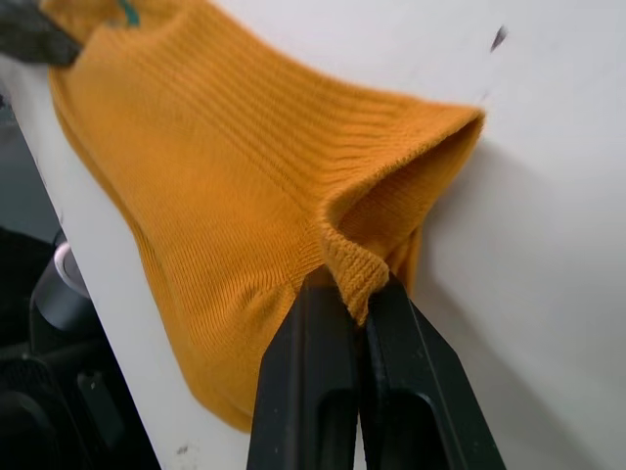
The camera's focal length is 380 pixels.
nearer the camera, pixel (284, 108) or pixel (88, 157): Pixel (284, 108)
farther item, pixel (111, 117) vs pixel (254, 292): Pixel (111, 117)
